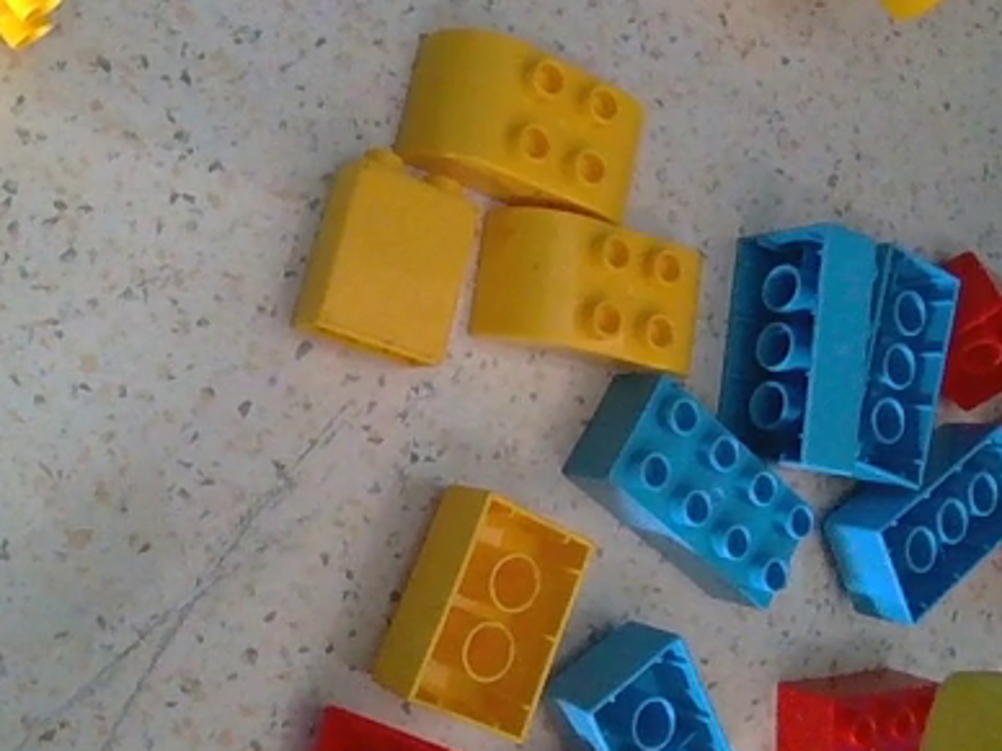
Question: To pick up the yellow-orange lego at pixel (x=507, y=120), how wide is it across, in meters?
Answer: 0.035 m

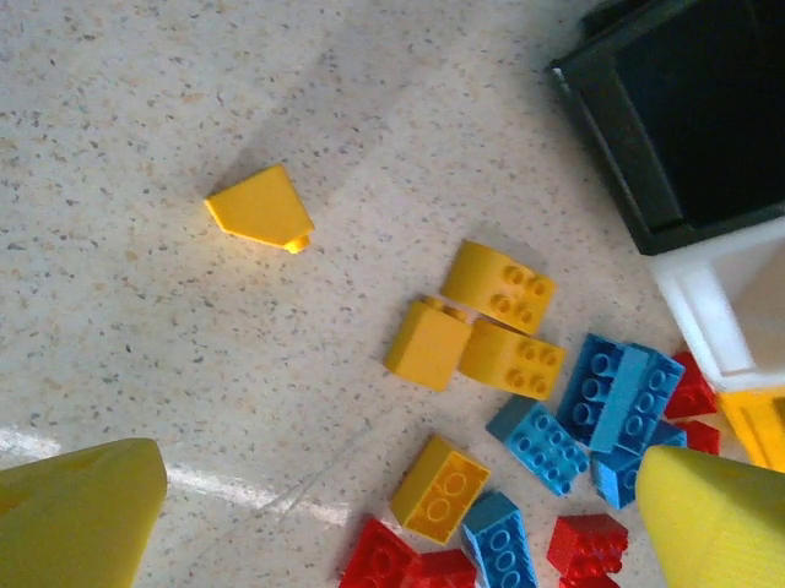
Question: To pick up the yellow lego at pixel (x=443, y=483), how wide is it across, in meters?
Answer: 0.038 m

